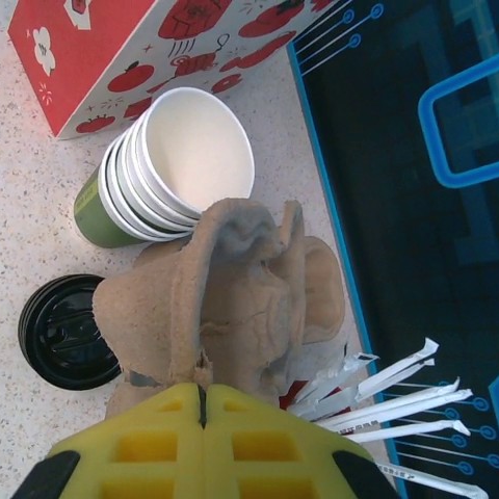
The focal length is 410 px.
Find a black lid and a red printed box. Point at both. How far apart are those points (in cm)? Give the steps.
Black lid: pixel (63, 345), depth ≈ 32.1 cm
Red printed box: pixel (98, 57), depth ≈ 28.7 cm
Offset in the image plane ≈ 21.5 cm
Depth offset = 32.1 - 28.7 = 3.4 cm
Straight-line distance = sqrt(offset in the image plane^2 + depth offset^2) = sqrt(21.5^2 + 3.4^2) = 21.8 cm
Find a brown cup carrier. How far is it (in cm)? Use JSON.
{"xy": [158, 319], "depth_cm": 13.1}
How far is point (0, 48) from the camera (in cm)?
37.2
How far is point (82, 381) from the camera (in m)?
0.318
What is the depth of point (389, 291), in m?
0.595
